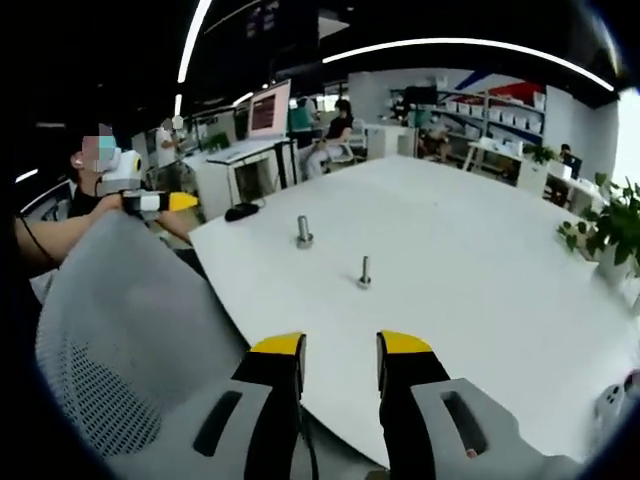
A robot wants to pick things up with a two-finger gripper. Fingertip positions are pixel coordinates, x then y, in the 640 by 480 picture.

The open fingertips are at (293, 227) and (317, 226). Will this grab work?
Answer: Yes

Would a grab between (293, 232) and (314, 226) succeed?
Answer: Yes

